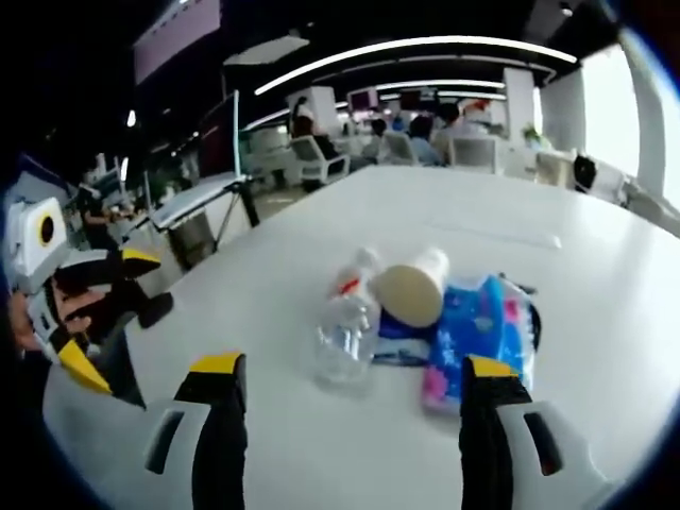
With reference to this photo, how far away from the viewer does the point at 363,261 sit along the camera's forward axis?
0.973 feet

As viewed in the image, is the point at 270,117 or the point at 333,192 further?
the point at 270,117

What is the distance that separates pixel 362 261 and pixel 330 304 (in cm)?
9.0

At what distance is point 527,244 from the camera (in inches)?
13.24

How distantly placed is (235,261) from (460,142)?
183.8 centimetres

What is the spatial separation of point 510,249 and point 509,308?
20.7 centimetres

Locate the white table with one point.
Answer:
[595, 276]

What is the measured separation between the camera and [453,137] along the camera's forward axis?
5.002 ft

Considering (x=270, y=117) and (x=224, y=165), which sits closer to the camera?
(x=224, y=165)

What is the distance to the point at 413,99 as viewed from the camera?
2.611 metres

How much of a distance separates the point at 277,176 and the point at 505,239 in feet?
15.247

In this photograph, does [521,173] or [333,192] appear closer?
[333,192]

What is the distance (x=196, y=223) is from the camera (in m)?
1.528

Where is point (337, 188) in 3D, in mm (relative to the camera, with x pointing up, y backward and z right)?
(254, -786, -49)

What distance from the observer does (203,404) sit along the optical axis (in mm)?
53

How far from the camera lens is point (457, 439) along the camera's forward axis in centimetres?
12.8

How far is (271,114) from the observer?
4.399m

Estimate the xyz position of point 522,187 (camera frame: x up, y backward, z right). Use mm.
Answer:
(262, -622, 630)
